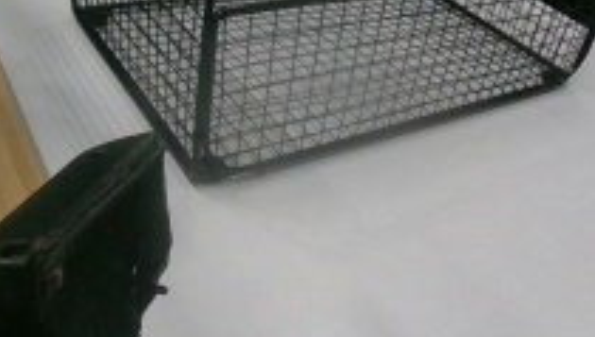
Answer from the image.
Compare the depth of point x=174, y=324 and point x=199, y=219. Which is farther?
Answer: point x=199, y=219
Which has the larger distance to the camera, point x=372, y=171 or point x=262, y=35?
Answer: point x=262, y=35
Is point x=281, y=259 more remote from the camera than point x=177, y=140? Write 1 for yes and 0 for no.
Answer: 0
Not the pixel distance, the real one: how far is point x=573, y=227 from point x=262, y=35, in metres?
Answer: 0.250 meters
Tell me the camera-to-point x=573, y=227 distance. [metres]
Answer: 0.339 meters
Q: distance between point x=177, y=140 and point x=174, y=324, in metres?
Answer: 0.117 meters
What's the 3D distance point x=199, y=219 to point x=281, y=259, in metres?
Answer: 0.045 meters
